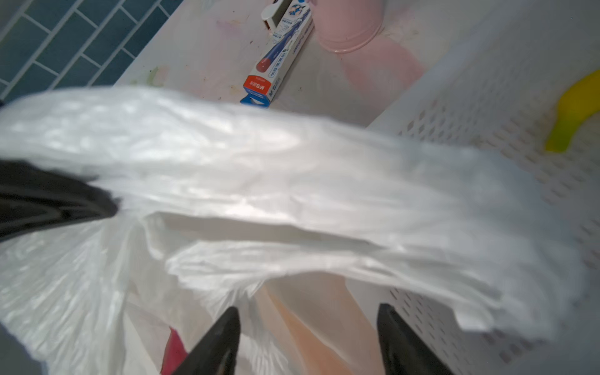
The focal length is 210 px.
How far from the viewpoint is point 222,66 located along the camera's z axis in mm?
362

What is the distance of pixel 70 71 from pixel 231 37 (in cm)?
38.2

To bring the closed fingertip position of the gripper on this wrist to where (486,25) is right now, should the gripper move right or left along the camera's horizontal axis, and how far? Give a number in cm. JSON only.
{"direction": "right", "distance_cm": 11.5}

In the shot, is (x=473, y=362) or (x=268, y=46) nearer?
(x=473, y=362)

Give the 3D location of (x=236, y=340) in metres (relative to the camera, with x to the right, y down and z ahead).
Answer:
(-0.027, 0.052, 0.081)

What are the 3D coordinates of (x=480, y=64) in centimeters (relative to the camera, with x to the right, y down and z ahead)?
(11.4, -8.0, 13.7)

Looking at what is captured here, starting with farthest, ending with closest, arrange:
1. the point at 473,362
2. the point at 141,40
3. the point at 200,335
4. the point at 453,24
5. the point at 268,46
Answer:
the point at 141,40
the point at 268,46
the point at 453,24
the point at 200,335
the point at 473,362

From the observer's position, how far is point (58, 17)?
403 millimetres

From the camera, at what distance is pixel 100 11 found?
1.414ft

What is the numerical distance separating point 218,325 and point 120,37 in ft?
2.186

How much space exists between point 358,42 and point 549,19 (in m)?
0.184

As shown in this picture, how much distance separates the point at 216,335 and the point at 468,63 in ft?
0.623

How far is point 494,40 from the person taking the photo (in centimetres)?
12.8

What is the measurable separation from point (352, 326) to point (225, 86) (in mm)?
368

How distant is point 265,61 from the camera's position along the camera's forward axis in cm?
31.1

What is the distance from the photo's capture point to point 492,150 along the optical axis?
208 mm

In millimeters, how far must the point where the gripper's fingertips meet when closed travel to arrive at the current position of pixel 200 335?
186

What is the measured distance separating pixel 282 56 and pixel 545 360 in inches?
15.93

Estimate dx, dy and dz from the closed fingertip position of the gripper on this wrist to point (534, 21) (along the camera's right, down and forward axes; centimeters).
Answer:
(14.3, -15.2, 3.6)

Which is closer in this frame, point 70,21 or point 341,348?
point 341,348

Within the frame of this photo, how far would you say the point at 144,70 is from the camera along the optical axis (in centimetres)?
43.4

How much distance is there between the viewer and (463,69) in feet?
0.436

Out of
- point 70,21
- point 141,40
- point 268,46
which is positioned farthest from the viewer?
point 141,40

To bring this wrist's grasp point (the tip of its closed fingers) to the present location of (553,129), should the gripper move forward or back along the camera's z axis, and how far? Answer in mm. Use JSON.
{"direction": "forward", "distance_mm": 93}

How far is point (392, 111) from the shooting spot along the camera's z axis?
133 mm

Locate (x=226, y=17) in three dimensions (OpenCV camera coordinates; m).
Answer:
(-0.145, -0.308, 0.389)

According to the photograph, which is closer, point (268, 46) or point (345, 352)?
point (345, 352)
